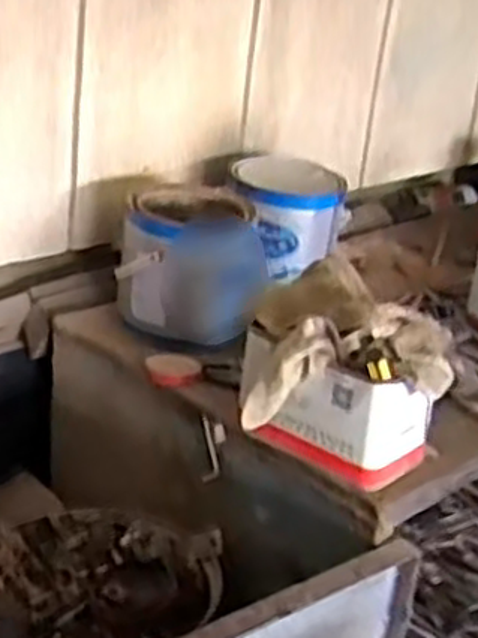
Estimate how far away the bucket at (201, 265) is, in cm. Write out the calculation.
Opposite edges: (191, 184), (191, 344)
Physical span ~ 19.5 cm
Apparent span = 344 - 184 = 160 px
Focal length ~ 1010 px
Depth = focal length * physical span / apparent span = 1010 * 19.5 / 160 = 123.1 cm
